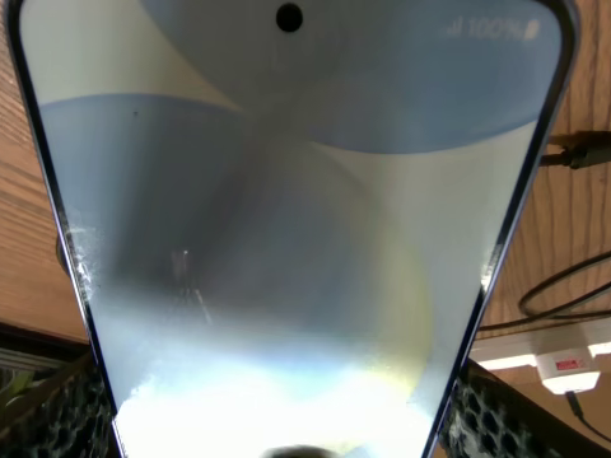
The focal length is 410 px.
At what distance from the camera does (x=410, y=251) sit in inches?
2.92

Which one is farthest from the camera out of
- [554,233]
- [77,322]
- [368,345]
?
[77,322]

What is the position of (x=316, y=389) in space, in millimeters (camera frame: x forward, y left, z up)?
(88, -2, -34)

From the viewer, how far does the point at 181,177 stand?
0.066 meters

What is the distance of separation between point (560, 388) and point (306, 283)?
0.461 m

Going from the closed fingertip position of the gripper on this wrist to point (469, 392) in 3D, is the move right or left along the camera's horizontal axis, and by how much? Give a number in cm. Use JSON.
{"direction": "right", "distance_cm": 3.8}

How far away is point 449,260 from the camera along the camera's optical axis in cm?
7.5

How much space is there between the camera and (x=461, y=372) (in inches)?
3.41

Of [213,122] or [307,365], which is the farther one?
[307,365]

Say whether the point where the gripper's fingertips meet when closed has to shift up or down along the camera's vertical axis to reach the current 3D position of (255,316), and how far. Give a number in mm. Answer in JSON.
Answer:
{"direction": "up", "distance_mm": 17}

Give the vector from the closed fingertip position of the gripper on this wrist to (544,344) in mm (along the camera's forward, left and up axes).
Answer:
(339, -250, -84)

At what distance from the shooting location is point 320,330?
3.19 inches

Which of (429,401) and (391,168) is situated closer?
(391,168)

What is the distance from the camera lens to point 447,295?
7.8 centimetres

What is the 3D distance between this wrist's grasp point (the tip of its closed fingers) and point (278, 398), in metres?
0.007

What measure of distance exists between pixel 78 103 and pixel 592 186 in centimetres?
23.5

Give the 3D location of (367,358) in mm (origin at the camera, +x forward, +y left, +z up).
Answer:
(84, -12, -26)

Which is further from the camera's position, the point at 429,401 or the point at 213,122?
the point at 429,401

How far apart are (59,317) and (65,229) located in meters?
0.300

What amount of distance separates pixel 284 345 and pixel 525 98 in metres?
0.059

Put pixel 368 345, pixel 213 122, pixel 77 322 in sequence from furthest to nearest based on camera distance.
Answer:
pixel 77 322 > pixel 368 345 > pixel 213 122

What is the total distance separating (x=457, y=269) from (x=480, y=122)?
0.026 meters

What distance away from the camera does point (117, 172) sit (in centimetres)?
6.5

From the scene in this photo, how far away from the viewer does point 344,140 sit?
0.065 meters

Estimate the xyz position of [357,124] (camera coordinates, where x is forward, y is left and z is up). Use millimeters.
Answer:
(64, -8, 16)

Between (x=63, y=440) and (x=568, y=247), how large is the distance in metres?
0.294

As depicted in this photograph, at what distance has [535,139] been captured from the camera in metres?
0.065
